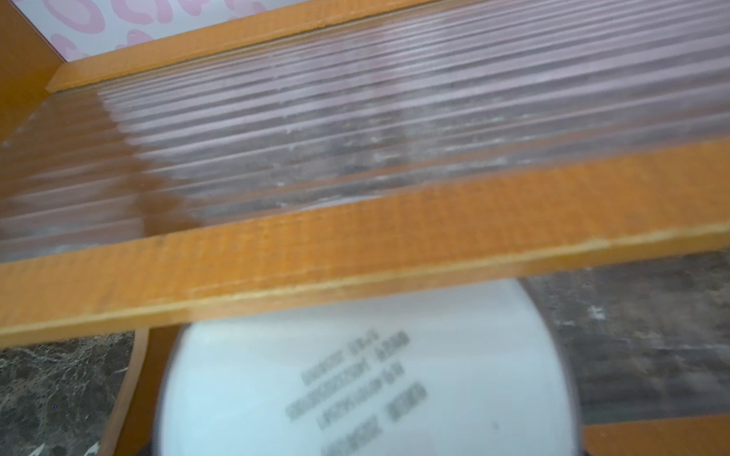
Query: Is the distance from the camera to the spot at (198,15) greater than the distance to the spot at (677,343)?
Result: Yes.
Query: Taking 5 centimetres as the threshold, is the spot at (257,68) beyond it from the camera?
Result: Yes.
Query: what depth is the spot at (22,267) at
Round it. Answer in a sentence.
Result: The range from the camera to the spot at (22,267) is 8 centimetres.
Query: Length of the straight line joining the spot at (355,226) and the spot at (677,343)? Round it. Answer in a sentence.
Result: The actual distance between the spot at (355,226) and the spot at (677,343) is close to 23 centimetres.
Query: depth of the spot at (670,349)
Round it. Answer in a sentence.
Result: The distance from the camera to the spot at (670,349) is 18 centimetres.
